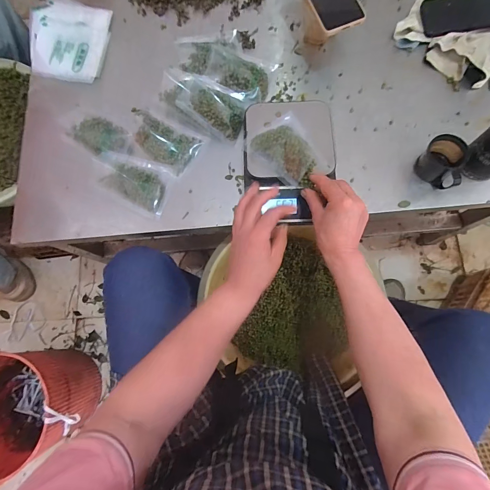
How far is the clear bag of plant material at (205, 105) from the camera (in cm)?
56.1
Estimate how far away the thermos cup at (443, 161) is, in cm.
51.1
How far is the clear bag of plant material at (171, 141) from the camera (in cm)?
55.9
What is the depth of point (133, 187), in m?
0.52
